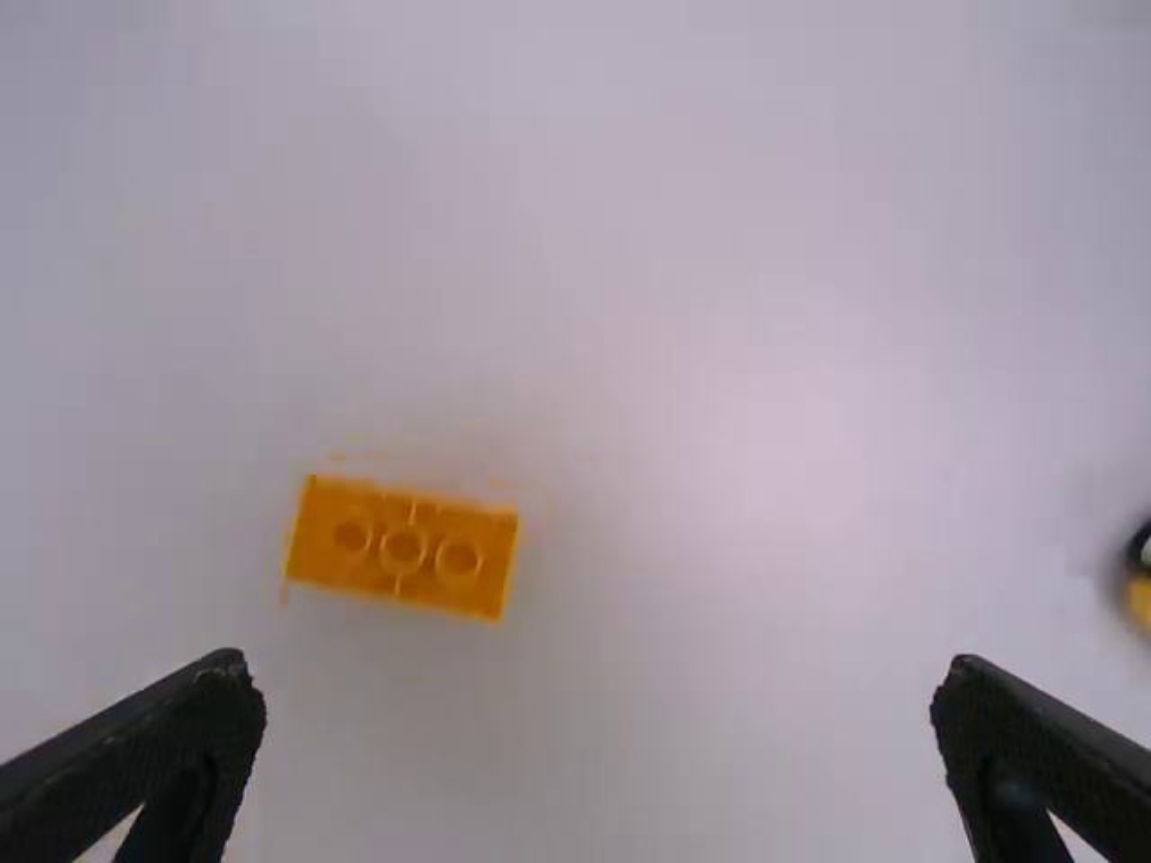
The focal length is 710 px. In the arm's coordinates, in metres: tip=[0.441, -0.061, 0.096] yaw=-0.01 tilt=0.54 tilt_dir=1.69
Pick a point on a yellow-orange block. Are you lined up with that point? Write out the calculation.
Yellow-orange block: at (365, 540)
Spot straight below the gripper: (624, 581)
Error right in the picture: about -0.072 m
Error up in the picture: about 0.015 m
Picture right, in the arm's axes = (cos(yaw), sin(yaw)) = (cos(-0.01), sin(-0.01)) = (1.000, -0.010)
Picture up, in the arm's axes = (-sin(yaw), cos(yaw)) = (0.010, 1.000)
Move = error right * picture right + error up * picture up = -0.072 * (1.000, -0.010) + 0.015 * (0.010, 1.000) = (-0.072, 0.016) m
New position = tip + move = (0.441, -0.061) + (-0.072, 0.016) = (0.369, -0.045) m
Distance to move = sqrt((-0.072)^2 + 0.016^2) = 0.074 m
Lined up (within 0.02 m)? 0.074 >= 0.02, so no
